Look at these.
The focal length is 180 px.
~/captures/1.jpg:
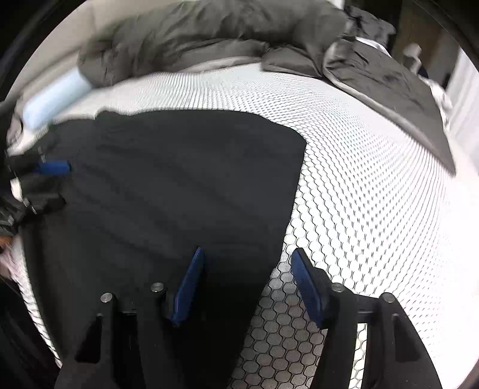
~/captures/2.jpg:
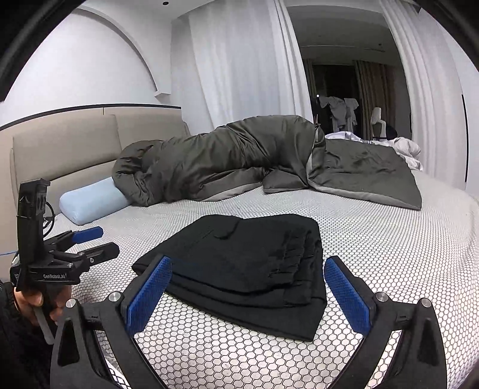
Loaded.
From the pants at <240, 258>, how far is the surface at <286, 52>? About 248.6 cm
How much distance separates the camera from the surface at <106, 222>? About 68.4 cm
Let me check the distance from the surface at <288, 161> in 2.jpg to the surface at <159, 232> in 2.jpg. About 67.8 cm
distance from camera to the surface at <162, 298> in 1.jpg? About 6.8 cm
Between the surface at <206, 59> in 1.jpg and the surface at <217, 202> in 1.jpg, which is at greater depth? The surface at <206, 59> in 1.jpg
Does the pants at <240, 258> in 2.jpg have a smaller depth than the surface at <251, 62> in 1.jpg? Yes
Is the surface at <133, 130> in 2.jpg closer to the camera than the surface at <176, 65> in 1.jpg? No
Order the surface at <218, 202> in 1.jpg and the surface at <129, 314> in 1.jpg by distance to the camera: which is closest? The surface at <129, 314> in 1.jpg
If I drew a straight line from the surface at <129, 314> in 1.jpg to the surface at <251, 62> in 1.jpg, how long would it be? About 76.2 cm
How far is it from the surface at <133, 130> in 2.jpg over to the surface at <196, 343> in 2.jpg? About 167.2 cm
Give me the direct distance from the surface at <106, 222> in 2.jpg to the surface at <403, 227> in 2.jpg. About 115.1 cm
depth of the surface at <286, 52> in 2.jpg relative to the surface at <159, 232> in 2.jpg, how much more About 107.6 cm
